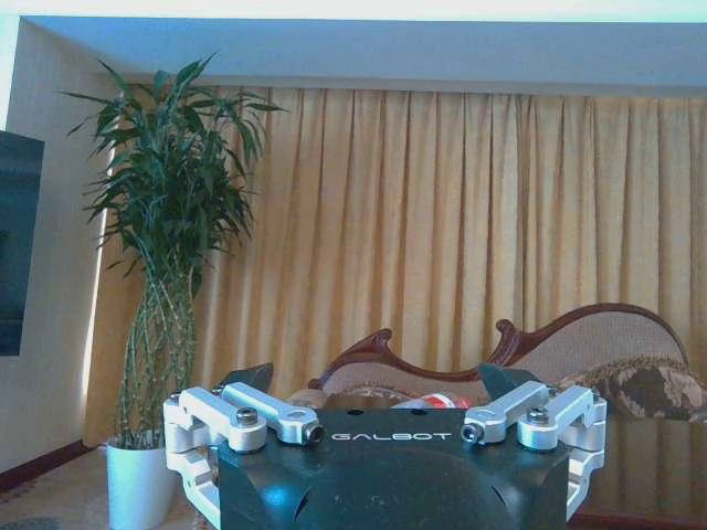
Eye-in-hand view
Query: How long would a straight line from the spot at (98,48) to the spot at (62,216) be, in m?
Result: 0.93 metres
Query: How long would a straight line from the spot at (679,260) to the spot at (463,315) be, in m?
Result: 1.29 metres
Query: How long would a straight line from the spot at (293,155) to the spot at (400,162) be, in m?
Result: 0.66 metres
Query: Quick one: depth of the spot at (98,48), in m?
Result: 2.29 metres
Query: I need to know: is the spot at (293,155) over 2 metres from the camera?
Result: yep
Query: Where along the depth axis is the spot at (62,216), counting from the camera, in m?
Result: 2.39 metres
